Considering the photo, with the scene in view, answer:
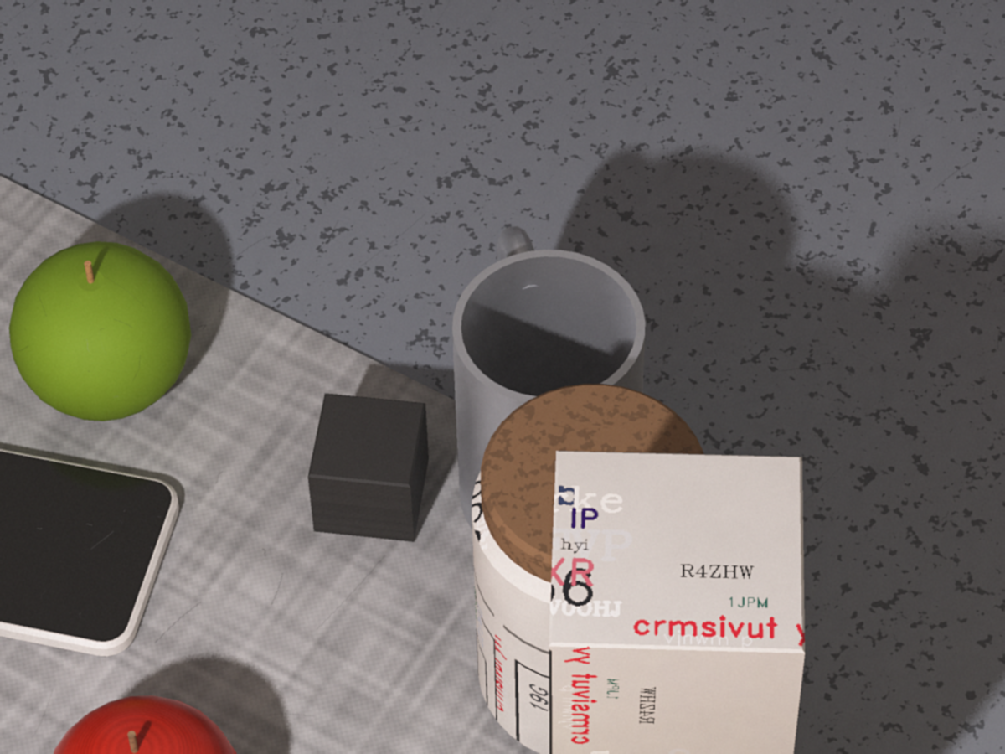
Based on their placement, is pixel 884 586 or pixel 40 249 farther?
pixel 40 249

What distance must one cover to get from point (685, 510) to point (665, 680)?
0.051m

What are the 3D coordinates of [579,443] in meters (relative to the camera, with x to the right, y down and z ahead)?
(0.025, 0.022, 1.085)

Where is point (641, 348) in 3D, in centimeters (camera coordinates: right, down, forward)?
(4.7, -1.0, 113.8)

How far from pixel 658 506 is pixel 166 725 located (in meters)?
0.213

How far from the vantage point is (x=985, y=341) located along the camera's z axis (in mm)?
1267

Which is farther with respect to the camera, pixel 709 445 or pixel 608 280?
pixel 709 445

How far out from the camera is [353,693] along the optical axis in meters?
1.178

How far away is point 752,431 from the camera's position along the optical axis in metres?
1.244

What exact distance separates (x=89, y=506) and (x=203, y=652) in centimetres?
7.2

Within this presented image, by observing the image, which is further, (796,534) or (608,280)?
(608,280)

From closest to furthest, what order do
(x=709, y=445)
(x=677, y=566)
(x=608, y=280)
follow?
(x=677, y=566) → (x=608, y=280) → (x=709, y=445)

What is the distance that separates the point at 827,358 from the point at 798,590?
1.020 feet

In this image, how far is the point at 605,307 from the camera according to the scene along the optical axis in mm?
1174

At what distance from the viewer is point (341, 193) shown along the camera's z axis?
1313 millimetres

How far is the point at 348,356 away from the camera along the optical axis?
1.264 meters

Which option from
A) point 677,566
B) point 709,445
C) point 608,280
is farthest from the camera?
point 709,445

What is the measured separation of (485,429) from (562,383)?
0.077 meters

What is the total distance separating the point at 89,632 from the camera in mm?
1184

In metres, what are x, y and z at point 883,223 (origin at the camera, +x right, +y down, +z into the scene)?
(0.148, -0.060, 1.301)

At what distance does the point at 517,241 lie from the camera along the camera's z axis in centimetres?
118.3

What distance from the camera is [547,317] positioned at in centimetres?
119.1

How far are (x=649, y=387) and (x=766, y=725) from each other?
29.0 cm
